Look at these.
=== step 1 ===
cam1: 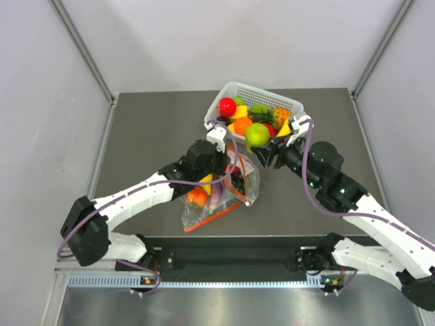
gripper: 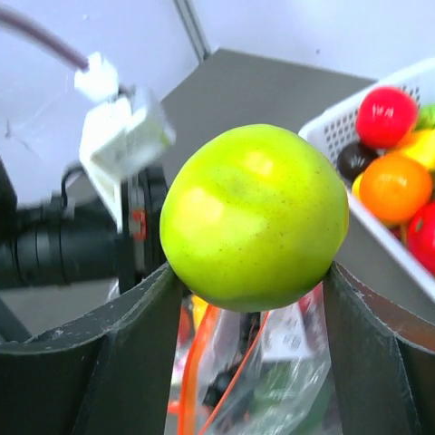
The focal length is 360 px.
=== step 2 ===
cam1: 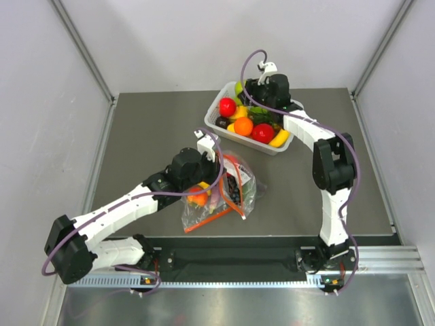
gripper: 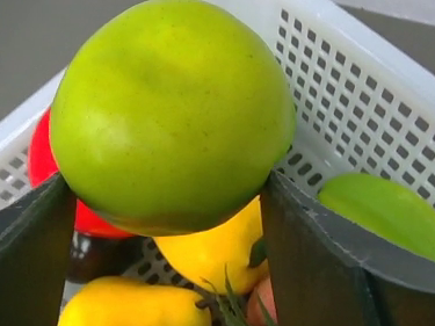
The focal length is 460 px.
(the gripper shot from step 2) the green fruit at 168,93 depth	11.4 centimetres
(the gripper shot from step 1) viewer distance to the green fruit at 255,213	11.5 centimetres
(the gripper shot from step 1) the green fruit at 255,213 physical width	6.4 centimetres
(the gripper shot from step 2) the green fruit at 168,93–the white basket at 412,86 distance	14.4 centimetres
